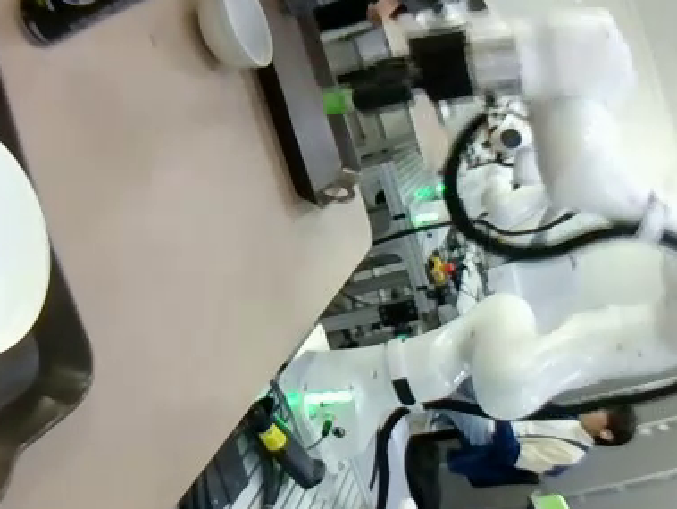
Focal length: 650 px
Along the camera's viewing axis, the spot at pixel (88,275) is 44.1 centimeters out.
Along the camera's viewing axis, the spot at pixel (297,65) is 94.8 centimeters out.
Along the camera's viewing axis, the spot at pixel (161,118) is 58.6 centimeters out.
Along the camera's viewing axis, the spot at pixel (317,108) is 97.7 centimeters out.
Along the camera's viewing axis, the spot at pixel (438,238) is 346.2 centimeters out.
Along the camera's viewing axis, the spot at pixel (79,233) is 44.2 centimeters out.
